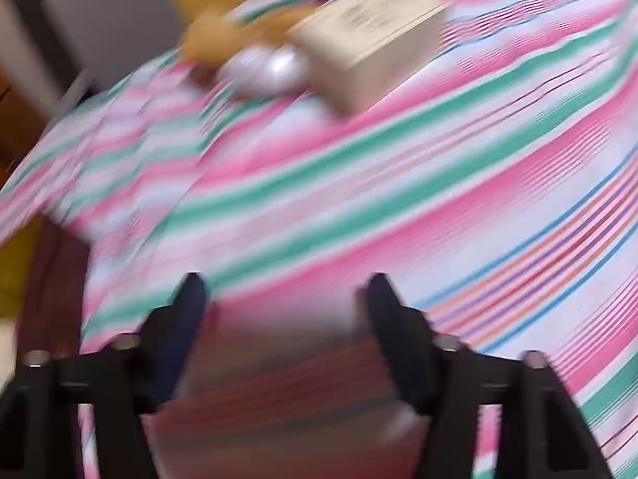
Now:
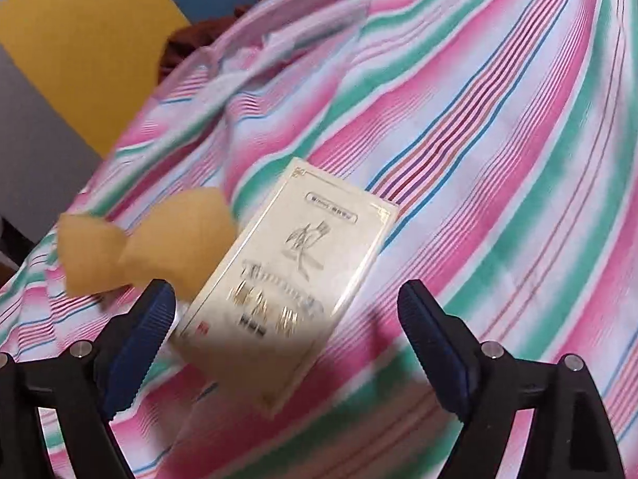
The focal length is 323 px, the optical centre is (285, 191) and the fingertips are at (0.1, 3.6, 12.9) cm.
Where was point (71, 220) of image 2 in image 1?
[206, 18]
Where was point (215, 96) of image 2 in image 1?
out of view
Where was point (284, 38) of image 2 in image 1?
out of view
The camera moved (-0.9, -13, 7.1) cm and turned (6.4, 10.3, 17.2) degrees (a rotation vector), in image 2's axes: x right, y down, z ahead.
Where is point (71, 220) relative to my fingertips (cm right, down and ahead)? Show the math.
Same point in image 1: (206, 18)
Lens distortion: too large to triangulate
Depth ≈ 20.4 cm
Right of the camera ≈ -16.1 cm
Down from the camera ≈ 2.1 cm
From the fingertips = (right, down, depth) − fingertips = (-16.1, 2.1, 20.4) − (0.1, 3.6, 12.9) = (-16.2, -1.5, 7.5) cm
Between the fingers? no
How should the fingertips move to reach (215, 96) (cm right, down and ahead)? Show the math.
Same point in image 1: out of view, so can't triangulate
Depth ≈ 26.2 cm
Right of the camera ≈ -5.9 cm
Down from the camera ≈ -8.1 cm
From the fingertips = (right, down, depth) − fingertips = (-5.9, -8.1, 26.2) − (0.1, 3.6, 12.9) = (-6.0, -11.7, 13.3) cm
Between the fingers? no
